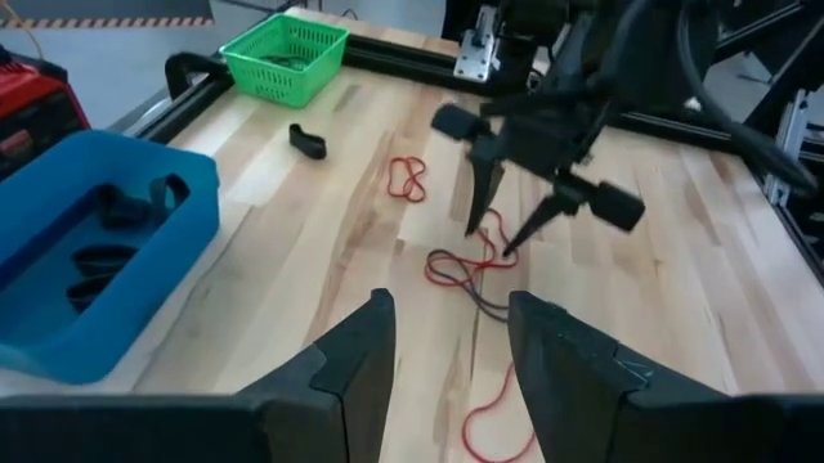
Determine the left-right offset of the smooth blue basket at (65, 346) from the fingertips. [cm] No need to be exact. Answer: Left by 21 cm.
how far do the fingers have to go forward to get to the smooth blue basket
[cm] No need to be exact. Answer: Approx. 10 cm.
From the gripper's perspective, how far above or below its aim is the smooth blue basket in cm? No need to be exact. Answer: Down by 8 cm.
